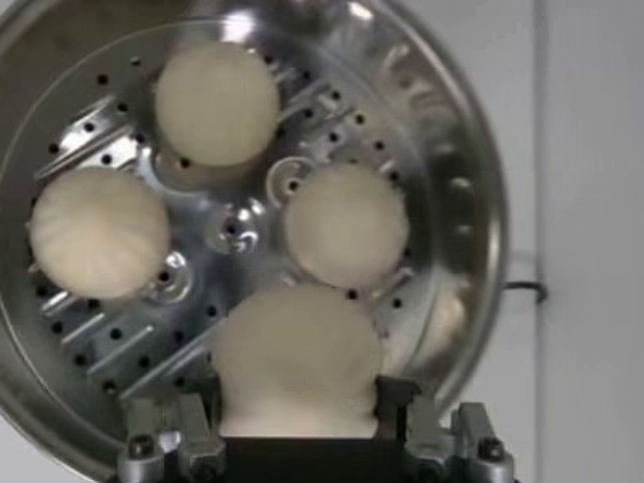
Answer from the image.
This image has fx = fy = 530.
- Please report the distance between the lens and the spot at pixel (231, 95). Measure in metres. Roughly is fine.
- About 0.30 metres
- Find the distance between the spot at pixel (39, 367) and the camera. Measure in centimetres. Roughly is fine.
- About 28 centimetres
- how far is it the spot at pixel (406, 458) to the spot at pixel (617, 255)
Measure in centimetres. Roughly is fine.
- About 40 centimetres
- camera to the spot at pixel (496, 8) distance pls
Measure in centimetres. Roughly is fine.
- About 61 centimetres
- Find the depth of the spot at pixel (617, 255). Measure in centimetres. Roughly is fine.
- About 48 centimetres
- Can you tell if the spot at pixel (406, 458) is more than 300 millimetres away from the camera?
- Nope
